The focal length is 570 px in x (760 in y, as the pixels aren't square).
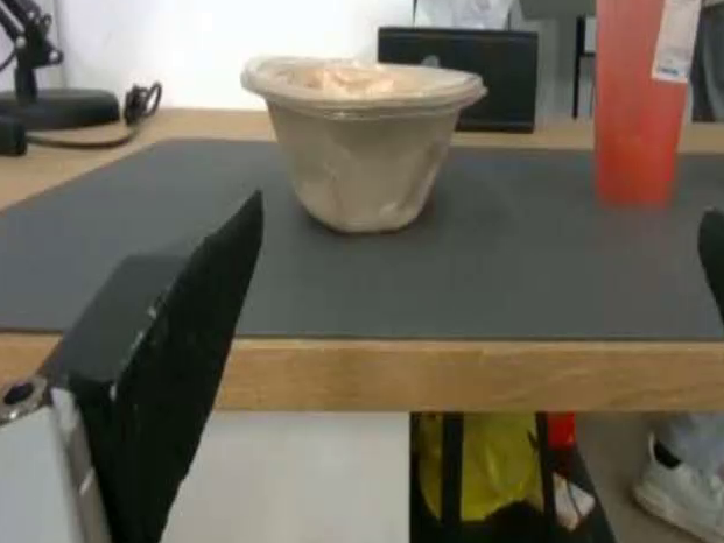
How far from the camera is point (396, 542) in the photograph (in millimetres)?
1061

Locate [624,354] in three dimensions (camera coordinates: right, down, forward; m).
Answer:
(0.111, 0.027, 0.228)

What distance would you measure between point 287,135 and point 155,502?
24.1cm

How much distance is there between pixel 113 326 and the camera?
3.63 inches

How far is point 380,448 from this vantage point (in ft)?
3.344

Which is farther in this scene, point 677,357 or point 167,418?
point 677,357

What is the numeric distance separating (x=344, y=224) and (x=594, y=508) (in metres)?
1.098

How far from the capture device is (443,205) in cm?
40.3

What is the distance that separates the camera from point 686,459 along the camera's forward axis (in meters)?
1.298

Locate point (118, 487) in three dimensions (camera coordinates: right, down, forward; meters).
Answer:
(-0.034, 0.023, 0.087)

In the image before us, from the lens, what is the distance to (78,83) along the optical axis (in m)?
0.916

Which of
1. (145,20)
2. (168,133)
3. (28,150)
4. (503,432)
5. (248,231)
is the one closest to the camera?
(248,231)

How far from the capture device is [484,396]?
238 millimetres

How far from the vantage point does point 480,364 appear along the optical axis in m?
0.234

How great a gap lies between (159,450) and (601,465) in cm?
160.8

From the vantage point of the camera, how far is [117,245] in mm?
337

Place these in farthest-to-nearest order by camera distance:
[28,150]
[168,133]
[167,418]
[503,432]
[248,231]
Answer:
[503,432] > [168,133] > [28,150] > [248,231] > [167,418]

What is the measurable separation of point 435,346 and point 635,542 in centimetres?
127.6

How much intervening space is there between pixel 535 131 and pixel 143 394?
68.9cm

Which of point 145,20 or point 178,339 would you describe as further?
point 145,20

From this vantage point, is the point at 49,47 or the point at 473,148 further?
the point at 49,47

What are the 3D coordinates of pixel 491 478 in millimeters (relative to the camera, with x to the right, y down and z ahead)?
(281, 333, 1207)

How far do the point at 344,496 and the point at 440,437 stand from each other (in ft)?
0.868
